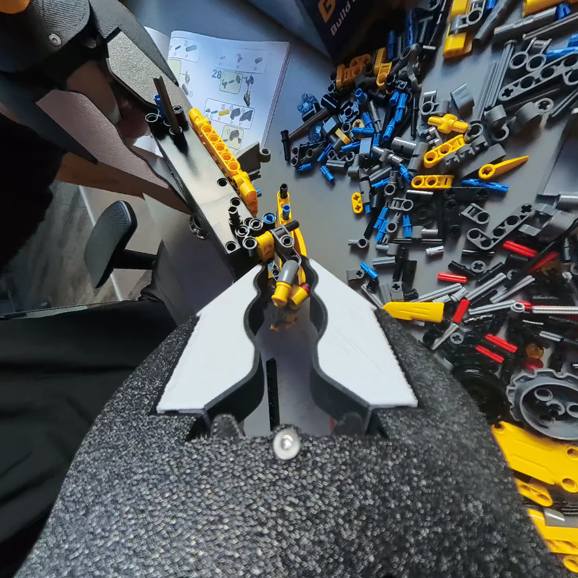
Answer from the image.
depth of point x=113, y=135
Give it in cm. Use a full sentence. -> The range from the camera to point x=113, y=135 is 16 centimetres.
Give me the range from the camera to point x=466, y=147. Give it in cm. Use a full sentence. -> From the lens, point x=466, y=147 is about 14 centimetres away.
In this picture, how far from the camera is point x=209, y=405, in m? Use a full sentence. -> In this image, the depth of point x=209, y=405 is roughly 0.06 metres.
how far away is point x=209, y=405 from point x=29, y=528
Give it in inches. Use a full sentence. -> distance from point x=29, y=528 to point x=209, y=405 is roughly 15 inches
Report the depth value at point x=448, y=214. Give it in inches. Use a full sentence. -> The distance between the lens and point x=448, y=214 is 6 inches.
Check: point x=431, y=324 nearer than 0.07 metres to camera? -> No
